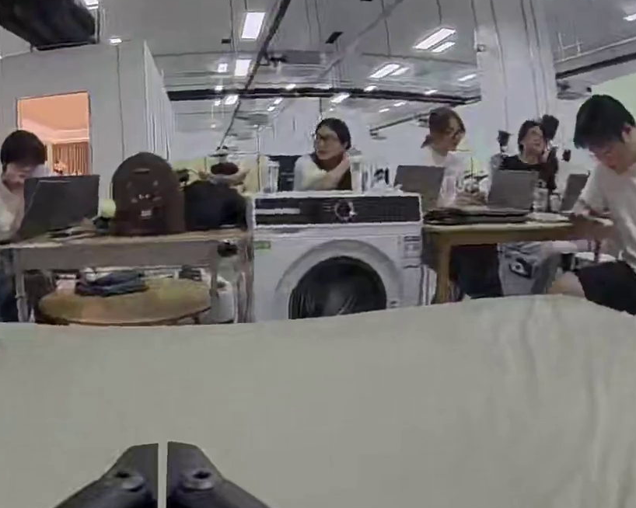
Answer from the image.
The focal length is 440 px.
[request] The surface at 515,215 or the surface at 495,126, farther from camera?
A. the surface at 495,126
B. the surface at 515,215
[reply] A
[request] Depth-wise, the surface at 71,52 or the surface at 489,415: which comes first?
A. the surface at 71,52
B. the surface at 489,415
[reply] B
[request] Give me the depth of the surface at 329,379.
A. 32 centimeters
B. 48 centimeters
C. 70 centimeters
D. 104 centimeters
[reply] C
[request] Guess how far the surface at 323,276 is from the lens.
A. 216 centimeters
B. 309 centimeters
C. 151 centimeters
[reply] C
